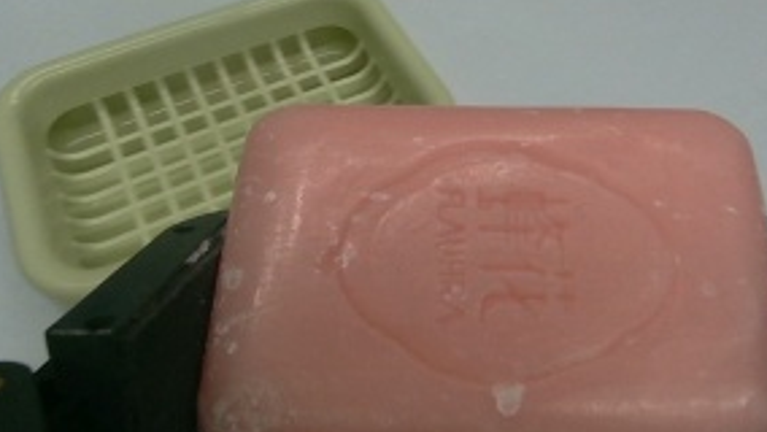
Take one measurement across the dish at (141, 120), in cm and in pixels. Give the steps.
True size ~ 12.3 cm
Edge pixels: (7, 211), (385, 8)
Size in pixels = sqrt((385 - 7)**2 + (211 - 8)**2) = 429 px
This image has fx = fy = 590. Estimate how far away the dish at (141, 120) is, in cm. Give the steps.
Distance = focal length * true size / size in pixels = 590 * 12.3 / 429 = 16.9 cm
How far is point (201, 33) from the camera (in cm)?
18.6
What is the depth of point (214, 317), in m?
0.075
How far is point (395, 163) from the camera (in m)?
0.080
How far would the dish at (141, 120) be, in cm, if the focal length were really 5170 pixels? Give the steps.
Distance = focal length * true size / size in pixels = 5170 * 12.3 / 429 = 148.2 cm
